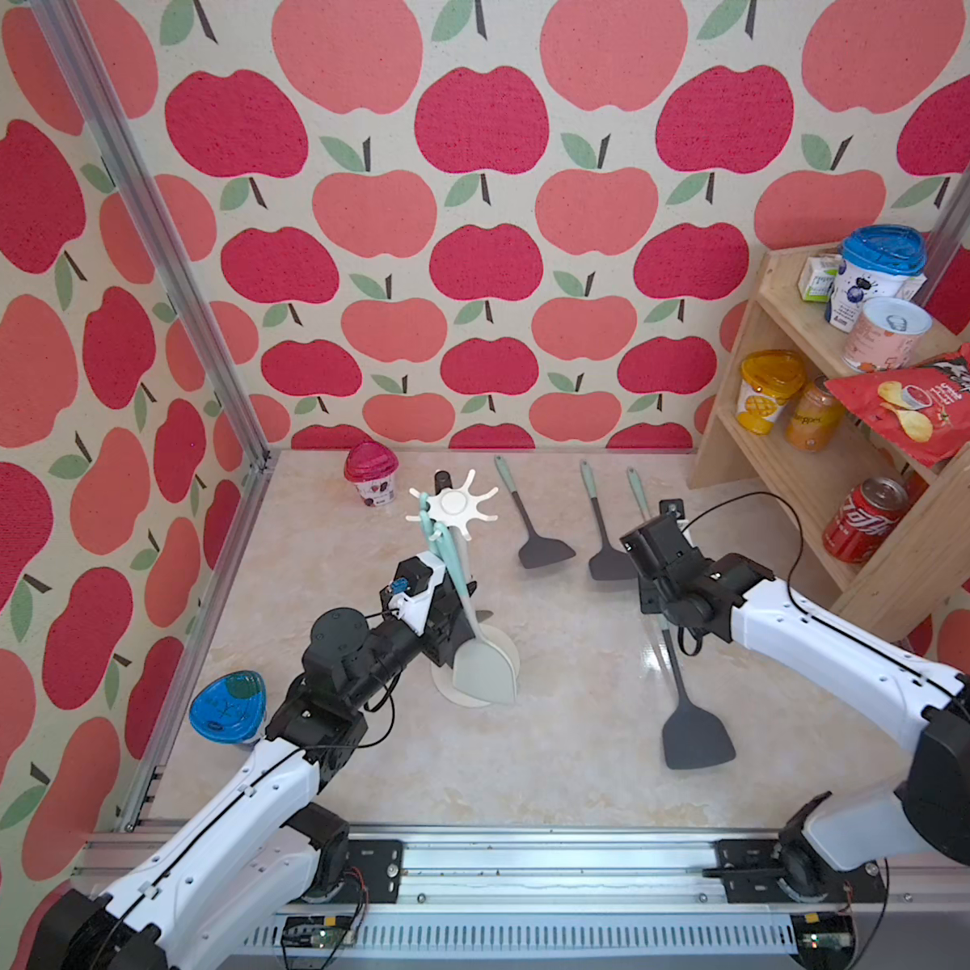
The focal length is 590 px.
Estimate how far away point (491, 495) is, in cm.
63.2
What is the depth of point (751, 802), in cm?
81.3
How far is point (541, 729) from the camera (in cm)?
87.9
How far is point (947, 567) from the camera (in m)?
0.761
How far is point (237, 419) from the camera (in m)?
1.183
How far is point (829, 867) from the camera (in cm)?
63.4
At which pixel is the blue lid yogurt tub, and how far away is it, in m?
(875, 262), 0.706 m
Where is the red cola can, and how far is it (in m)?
(861, 524), 0.739 m
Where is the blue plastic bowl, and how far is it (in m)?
(229, 707), 0.792 m
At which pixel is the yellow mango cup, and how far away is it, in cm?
(770, 377), 90.9 cm
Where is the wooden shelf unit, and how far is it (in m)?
(879, 533), 0.736 m
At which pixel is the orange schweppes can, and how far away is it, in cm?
(813, 419), 88.4 cm
